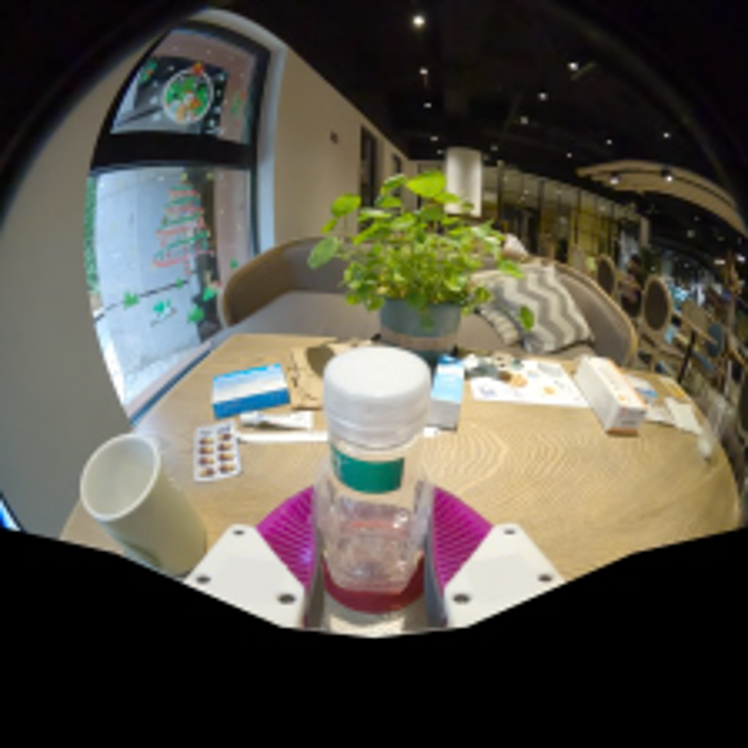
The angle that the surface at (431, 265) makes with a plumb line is 30°.
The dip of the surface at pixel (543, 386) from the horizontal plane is 1°.
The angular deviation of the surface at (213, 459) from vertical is 88°.
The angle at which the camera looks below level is 31°.
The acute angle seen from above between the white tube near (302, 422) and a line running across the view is 2°.
